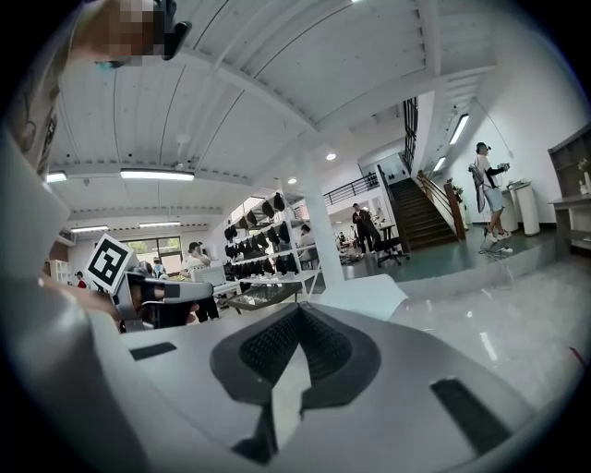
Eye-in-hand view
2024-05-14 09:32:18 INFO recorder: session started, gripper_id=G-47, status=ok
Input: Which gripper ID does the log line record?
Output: The log line records the gripper ID G-47.
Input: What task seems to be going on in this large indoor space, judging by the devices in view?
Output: People seem to be working with or testing hand-held gripper devices in a workshop.
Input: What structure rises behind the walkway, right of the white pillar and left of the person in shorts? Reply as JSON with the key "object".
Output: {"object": "staircase"}
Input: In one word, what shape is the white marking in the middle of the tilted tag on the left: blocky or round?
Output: Blocky
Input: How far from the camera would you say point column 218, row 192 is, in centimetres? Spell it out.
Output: three hundred thirty-five centimetres
